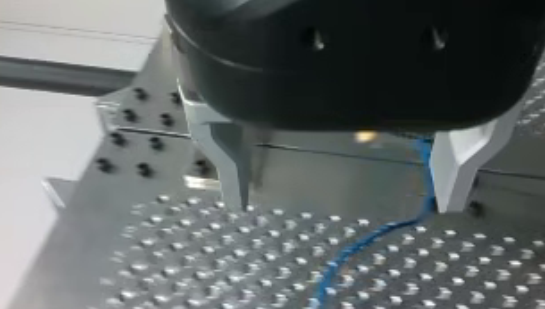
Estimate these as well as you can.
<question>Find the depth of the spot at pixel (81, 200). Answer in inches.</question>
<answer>Roughly 15.0 inches from the viewpoint.</answer>
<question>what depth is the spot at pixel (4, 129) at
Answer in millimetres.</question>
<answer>It's roughly 1649 millimetres from the lens.</answer>
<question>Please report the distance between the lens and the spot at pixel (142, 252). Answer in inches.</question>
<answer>Maybe 13.8 inches.</answer>
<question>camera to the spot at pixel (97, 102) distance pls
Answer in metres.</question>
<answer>Approximately 0.498 metres.</answer>
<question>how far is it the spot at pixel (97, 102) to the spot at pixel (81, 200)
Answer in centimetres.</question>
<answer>Close to 14.3 centimetres.</answer>
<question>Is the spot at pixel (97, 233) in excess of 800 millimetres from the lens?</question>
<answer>no</answer>
